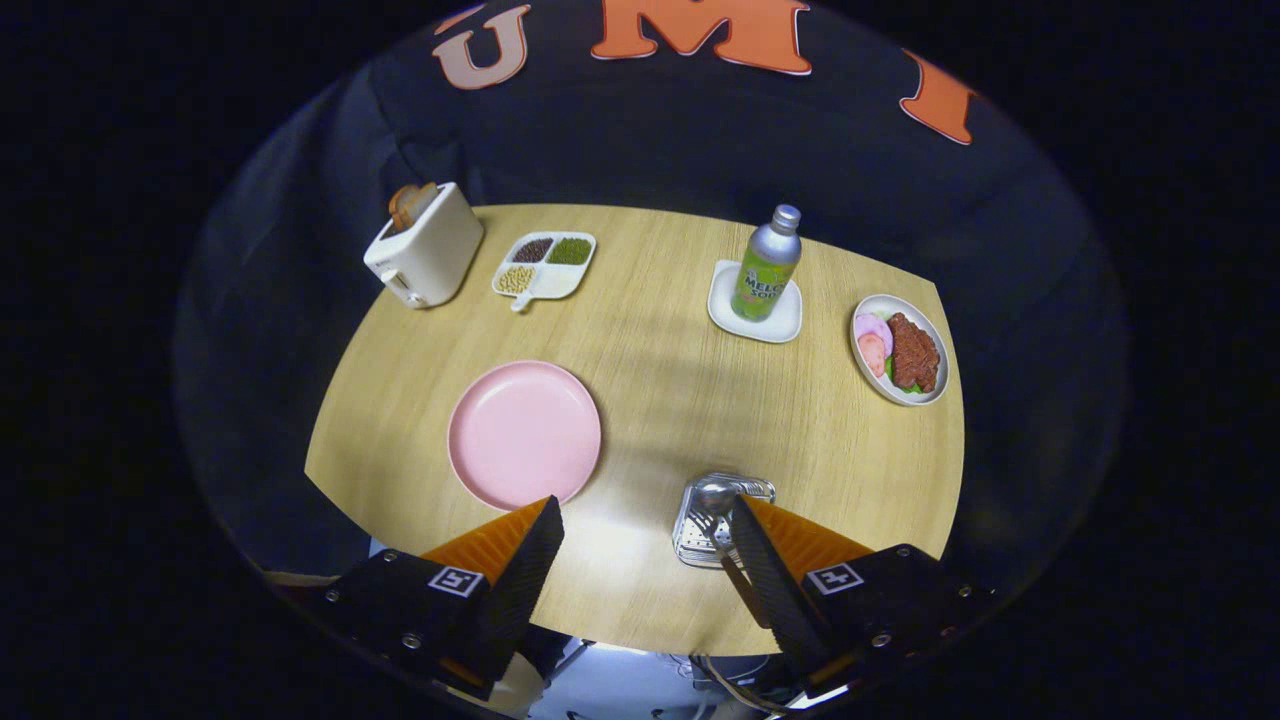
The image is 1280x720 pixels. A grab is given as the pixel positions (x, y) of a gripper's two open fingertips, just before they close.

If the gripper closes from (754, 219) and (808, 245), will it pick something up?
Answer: Yes

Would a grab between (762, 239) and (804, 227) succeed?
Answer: Yes

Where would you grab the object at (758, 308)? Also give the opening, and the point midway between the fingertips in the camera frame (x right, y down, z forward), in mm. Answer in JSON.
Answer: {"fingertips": [[754, 222], [806, 243]], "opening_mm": 59, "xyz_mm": [135, -165, 283]}

